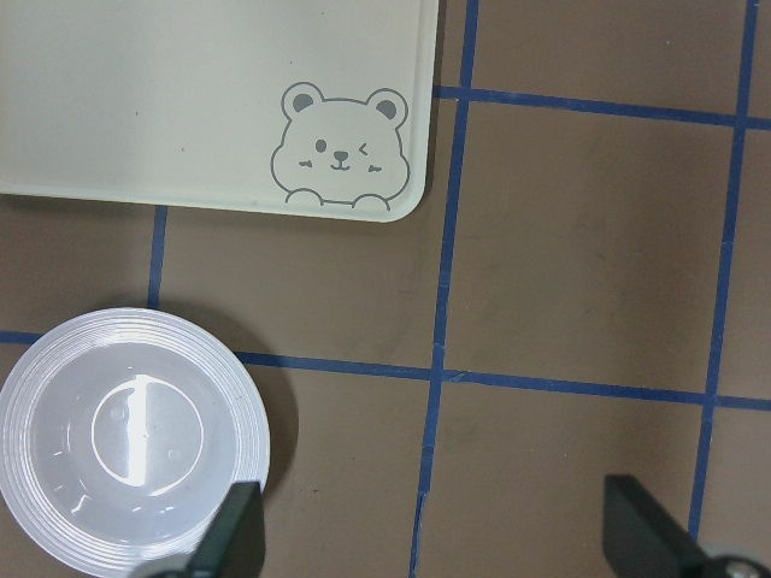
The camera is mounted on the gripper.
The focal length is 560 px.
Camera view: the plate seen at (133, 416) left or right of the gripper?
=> Confirmed: left.
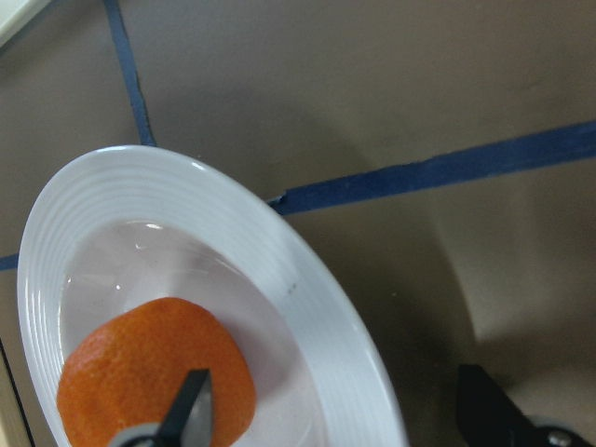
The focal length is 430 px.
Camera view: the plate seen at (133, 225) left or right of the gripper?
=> Confirmed: left.
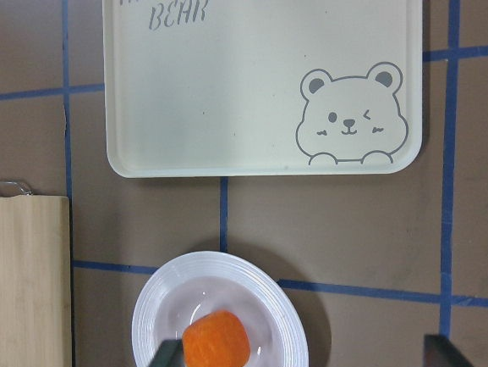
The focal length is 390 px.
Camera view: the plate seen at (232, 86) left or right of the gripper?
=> Confirmed: left.
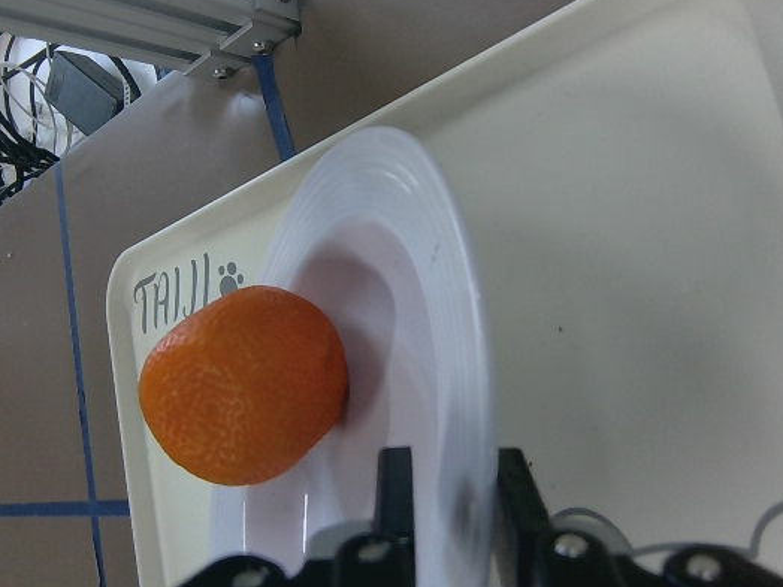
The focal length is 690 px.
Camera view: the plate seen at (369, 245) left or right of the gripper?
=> Confirmed: left.
